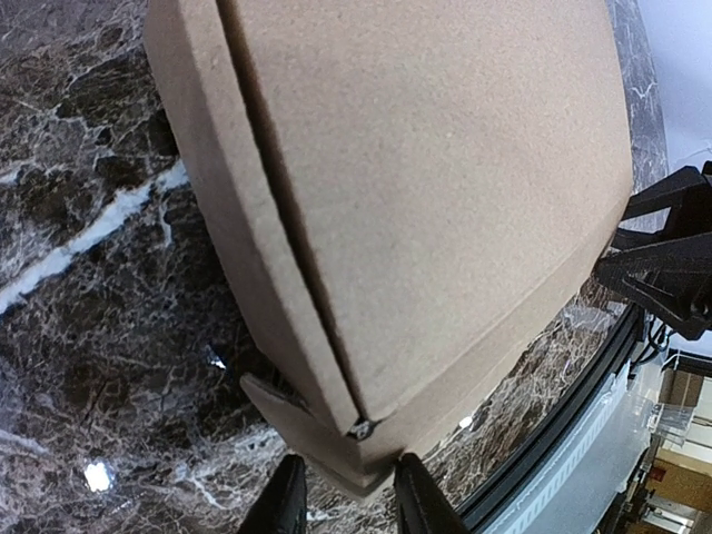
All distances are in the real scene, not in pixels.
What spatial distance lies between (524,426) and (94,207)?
26.0 centimetres

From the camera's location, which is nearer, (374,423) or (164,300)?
(374,423)

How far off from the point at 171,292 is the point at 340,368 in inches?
2.24

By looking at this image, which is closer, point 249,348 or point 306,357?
point 306,357

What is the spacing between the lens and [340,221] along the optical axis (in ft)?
0.202

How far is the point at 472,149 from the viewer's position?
0.249ft

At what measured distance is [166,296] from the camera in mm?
98

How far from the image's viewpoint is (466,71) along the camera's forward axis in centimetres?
7.2

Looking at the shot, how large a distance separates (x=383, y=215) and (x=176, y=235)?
0.202ft

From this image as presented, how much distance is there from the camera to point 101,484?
0.089 m

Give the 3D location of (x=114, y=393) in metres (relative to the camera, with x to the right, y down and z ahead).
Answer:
(-0.066, 0.036, 0.091)

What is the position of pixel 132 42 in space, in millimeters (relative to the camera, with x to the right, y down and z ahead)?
(-59, -62, 82)

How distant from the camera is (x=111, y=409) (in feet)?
0.297

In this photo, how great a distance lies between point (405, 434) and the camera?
8.6 cm

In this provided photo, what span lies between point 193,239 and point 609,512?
34.63 inches

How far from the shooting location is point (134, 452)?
9.5cm

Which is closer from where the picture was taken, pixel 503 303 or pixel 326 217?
pixel 326 217

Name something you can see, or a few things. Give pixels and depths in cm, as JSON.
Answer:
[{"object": "box", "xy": [445, 189], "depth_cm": 7.3}]
